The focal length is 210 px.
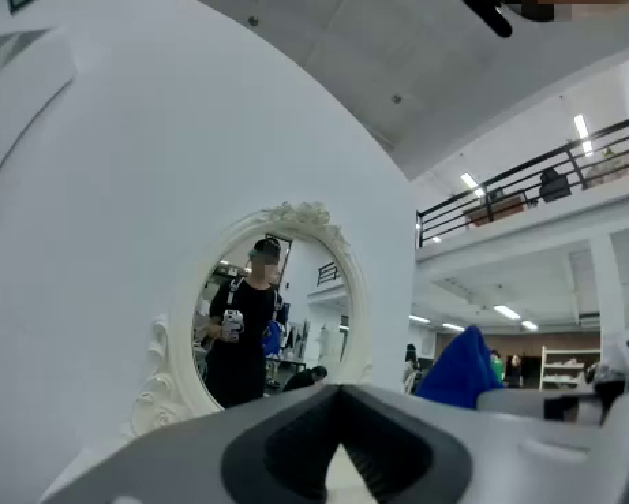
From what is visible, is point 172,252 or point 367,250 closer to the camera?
point 172,252

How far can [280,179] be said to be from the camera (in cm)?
65.9

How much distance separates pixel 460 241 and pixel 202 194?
9.793ft

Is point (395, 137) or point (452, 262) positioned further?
point (395, 137)

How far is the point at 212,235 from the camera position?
0.515 m

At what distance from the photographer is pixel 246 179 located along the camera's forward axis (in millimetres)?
610

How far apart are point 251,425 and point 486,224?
307.5 cm

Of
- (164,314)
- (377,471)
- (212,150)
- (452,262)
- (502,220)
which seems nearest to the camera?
(377,471)

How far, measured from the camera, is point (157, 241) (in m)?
0.463

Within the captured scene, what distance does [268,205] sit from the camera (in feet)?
1.999

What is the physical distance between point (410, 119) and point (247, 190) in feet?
14.637

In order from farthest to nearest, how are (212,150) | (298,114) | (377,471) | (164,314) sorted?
1. (298,114)
2. (212,150)
3. (164,314)
4. (377,471)

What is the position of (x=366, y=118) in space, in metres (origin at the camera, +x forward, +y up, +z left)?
(3.885, 2.789, -1.004)

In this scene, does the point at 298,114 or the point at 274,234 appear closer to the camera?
the point at 274,234

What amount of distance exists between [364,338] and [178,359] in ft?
1.705

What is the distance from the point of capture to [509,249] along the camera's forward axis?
6.021 feet

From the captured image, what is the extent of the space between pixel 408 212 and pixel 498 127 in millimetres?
3562

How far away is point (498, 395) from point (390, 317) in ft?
2.029

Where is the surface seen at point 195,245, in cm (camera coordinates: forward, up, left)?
(49.5, 2.3, 30.1)

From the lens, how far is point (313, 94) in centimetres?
88.0

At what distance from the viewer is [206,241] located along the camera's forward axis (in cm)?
50.6

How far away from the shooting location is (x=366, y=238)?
0.747m

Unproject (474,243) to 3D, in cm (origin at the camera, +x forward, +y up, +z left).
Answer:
(226.2, 16.9, -206.8)
